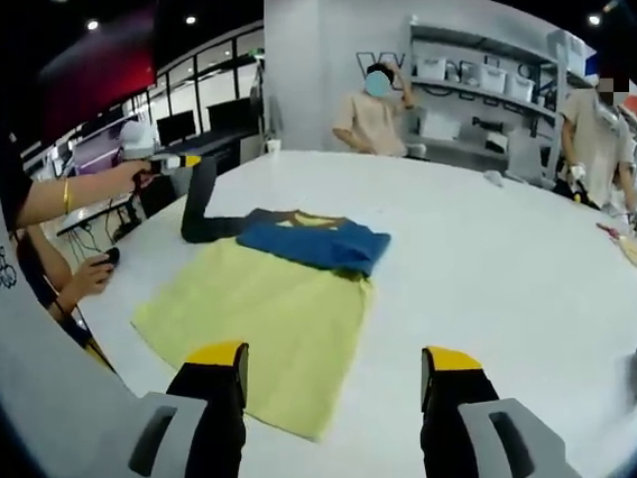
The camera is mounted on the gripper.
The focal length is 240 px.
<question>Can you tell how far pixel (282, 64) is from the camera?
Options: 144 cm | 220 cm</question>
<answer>220 cm</answer>
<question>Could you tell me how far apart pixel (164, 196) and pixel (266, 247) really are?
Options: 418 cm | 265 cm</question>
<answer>265 cm</answer>
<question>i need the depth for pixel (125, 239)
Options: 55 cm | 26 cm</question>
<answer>55 cm</answer>
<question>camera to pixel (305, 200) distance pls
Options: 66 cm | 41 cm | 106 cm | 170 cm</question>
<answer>66 cm</answer>
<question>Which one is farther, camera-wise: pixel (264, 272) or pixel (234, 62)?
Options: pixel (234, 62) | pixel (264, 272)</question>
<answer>pixel (234, 62)</answer>
